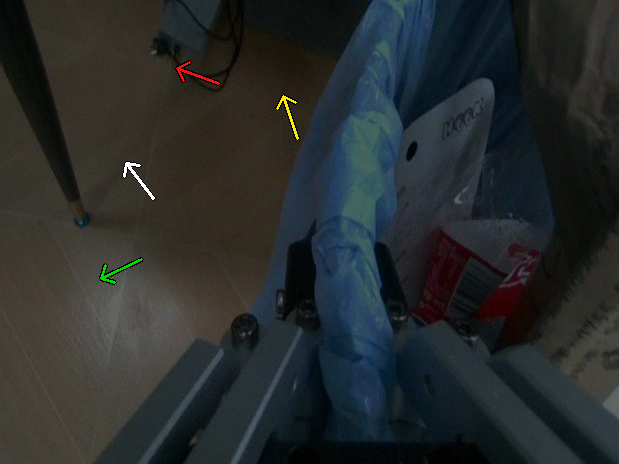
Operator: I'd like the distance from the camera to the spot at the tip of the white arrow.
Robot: 0.871 meters.
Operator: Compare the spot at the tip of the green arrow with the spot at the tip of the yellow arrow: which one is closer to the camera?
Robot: The spot at the tip of the green arrow.
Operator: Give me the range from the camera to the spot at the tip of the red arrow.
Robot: 0.981 meters.
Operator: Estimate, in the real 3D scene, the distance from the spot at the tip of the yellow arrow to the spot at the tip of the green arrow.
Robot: 0.678 meters.
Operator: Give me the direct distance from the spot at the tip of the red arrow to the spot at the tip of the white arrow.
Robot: 0.283 meters.
